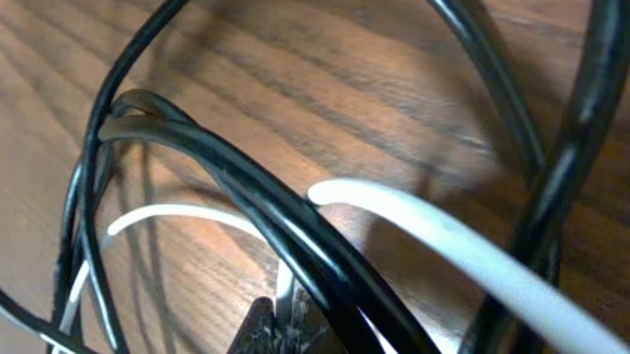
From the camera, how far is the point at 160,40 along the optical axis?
0.459ft

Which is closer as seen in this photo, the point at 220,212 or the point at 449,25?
the point at 449,25

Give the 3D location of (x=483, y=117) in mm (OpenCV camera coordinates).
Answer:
(32, -11, 94)

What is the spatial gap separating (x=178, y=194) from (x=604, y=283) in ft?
0.350

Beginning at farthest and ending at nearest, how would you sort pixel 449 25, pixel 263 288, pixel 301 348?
pixel 263 288 > pixel 449 25 > pixel 301 348

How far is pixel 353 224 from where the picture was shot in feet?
0.372

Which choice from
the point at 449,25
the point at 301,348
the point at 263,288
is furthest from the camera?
the point at 263,288

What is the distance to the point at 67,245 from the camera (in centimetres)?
16.2

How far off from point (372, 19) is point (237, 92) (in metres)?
0.041

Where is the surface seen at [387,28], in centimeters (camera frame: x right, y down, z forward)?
(1.5, -3.1, 10.3)

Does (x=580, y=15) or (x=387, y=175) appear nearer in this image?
(x=580, y=15)

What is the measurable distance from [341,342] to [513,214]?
42 millimetres

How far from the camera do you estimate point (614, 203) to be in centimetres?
8.5

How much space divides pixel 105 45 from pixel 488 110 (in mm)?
123

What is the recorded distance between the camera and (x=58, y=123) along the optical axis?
0.568ft

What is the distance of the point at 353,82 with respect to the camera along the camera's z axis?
0.355ft

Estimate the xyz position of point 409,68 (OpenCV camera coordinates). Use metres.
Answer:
(0.019, -0.022, 0.101)

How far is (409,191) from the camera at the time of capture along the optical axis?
104 mm

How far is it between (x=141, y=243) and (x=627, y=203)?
13.0 cm

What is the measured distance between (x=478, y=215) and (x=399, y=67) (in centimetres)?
3.4

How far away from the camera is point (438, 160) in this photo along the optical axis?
0.327 feet

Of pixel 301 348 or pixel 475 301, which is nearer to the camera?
pixel 301 348

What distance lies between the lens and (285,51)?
0.383 feet
